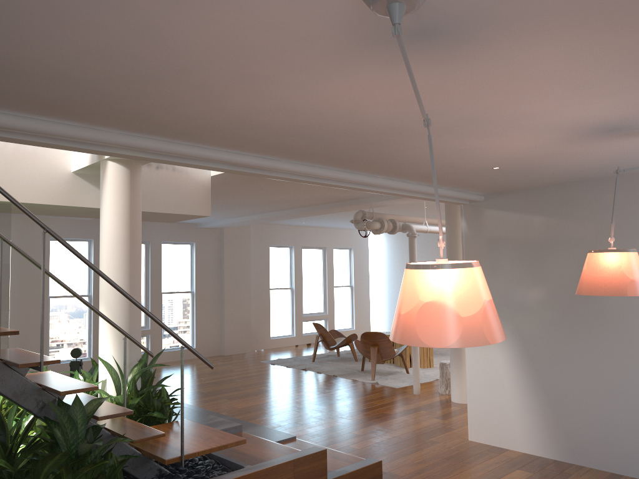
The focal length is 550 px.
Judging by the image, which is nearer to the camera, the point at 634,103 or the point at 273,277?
the point at 634,103

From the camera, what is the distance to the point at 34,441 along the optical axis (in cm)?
329

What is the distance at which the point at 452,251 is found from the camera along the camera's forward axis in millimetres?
6971

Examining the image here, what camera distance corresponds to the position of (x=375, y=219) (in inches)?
292

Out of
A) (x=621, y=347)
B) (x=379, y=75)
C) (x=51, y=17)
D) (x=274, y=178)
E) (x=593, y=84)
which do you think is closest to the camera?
(x=51, y=17)

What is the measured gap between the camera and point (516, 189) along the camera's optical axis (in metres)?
5.03

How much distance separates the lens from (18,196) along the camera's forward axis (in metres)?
4.69

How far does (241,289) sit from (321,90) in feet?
32.4

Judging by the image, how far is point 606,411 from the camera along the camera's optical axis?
4425 mm

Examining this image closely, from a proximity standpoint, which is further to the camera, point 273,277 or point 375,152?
point 273,277

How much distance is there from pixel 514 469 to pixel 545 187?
2383mm

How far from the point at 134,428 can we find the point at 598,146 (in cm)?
330

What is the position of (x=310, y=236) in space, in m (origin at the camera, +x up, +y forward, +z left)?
(0.07, 13.49, 0.22)

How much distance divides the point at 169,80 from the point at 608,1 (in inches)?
58.6

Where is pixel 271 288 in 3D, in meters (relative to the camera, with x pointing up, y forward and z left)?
(-1.12, 12.70, 1.11)

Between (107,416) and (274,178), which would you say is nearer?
(107,416)

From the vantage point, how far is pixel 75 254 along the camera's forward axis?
295 centimetres

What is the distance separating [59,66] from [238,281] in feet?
32.7

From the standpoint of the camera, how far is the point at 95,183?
16.9ft

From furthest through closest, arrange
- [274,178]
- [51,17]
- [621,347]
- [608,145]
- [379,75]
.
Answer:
1. [621,347]
2. [274,178]
3. [608,145]
4. [379,75]
5. [51,17]

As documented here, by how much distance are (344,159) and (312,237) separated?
9.98 meters

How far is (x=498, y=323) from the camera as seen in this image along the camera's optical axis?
166cm

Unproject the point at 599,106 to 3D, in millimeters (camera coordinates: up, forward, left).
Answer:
(611, 2538, -1286)
